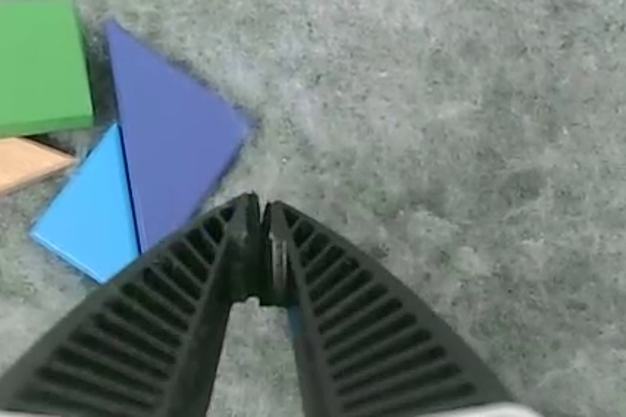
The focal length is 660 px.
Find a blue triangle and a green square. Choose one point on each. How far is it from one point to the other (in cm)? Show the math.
Blue triangle: at (91, 215), depth ≈ 16.2 cm
Green square: at (11, 66), depth ≈ 16.2 cm
Difference in the image plane ≈ 4.1 cm
Depth difference = 16.2 - 16.2 = 0.0 cm
Total distance = √(difference in the image plane² + depth difference²) = √(4.1² + 0.0²) = 4.1 cm
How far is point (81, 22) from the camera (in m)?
0.180
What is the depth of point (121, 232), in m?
0.162
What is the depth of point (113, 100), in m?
0.176
